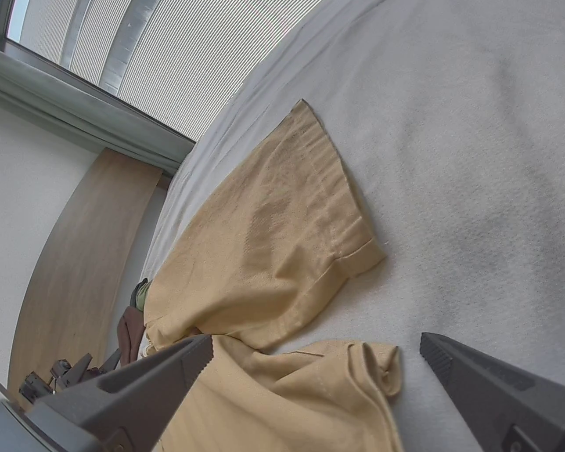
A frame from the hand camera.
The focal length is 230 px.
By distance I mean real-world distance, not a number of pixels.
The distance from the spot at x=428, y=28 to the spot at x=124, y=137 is 141 cm.
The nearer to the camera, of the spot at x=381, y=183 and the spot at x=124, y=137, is the spot at x=381, y=183.
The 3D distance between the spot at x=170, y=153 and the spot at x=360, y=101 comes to 131 cm.
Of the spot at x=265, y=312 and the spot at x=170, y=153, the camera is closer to the spot at x=265, y=312.
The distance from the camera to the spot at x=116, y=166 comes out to 115 cm.
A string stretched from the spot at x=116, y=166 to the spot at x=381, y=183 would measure 147 cm.
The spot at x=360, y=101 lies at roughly 18 cm from the camera.
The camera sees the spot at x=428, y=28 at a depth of 14 cm.
